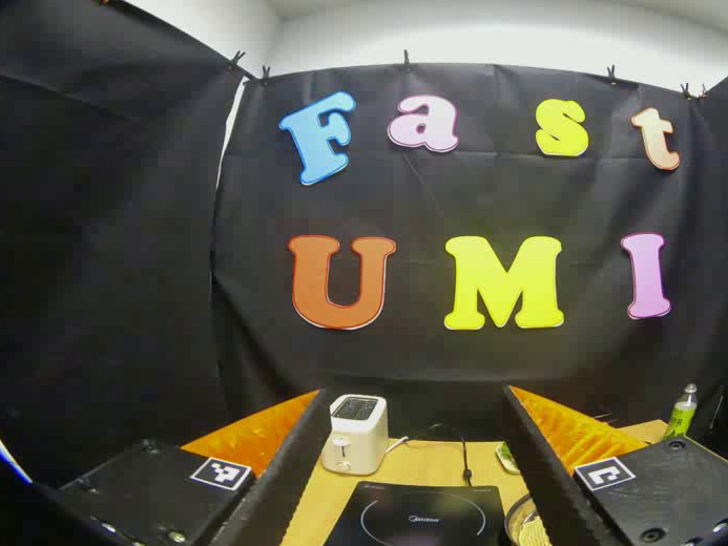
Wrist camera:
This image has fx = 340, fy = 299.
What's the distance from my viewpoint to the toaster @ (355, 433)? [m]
0.58 m
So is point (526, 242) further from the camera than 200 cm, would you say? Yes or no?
no
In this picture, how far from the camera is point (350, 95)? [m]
1.00 m
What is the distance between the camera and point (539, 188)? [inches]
33 in
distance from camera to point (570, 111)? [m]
0.81 m
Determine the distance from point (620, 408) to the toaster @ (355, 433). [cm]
74 cm
